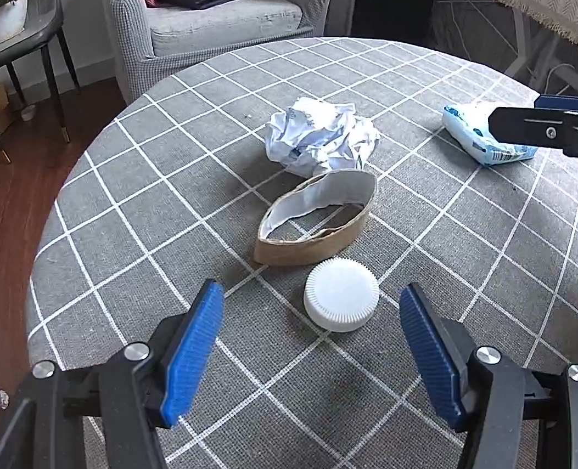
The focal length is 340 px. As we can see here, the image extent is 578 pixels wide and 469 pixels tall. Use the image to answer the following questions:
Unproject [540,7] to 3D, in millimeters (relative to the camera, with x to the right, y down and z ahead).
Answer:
(630, -554, 518)

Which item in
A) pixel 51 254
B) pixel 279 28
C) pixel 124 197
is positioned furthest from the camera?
pixel 279 28

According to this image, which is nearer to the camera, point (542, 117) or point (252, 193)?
point (542, 117)

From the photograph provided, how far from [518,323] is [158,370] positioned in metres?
0.152

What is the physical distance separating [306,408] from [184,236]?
9.7 centimetres

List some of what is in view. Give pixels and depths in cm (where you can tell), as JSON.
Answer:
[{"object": "pale blue tissue pack", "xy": [483, 133]}, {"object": "flattened cardboard tape ring", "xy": [313, 220]}, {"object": "round grey checked table", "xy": [386, 422], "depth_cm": 11.0}, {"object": "white lid", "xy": [341, 294], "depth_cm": 13.3}]

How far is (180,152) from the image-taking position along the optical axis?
19.8 cm

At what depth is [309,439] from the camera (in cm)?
10.7

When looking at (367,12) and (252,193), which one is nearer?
(252,193)

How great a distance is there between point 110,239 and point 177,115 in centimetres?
11.0

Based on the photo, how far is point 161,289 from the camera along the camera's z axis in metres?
0.142

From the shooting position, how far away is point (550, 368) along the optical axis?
11.5 centimetres

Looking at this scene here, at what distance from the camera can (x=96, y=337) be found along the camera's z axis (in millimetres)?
125

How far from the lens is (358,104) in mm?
236

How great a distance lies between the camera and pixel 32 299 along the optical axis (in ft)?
0.431

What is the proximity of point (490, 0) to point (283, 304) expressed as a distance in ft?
5.145

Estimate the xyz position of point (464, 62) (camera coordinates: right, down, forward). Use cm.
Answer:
(20.0, -19.5, 31.2)

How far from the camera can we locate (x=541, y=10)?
0.521m
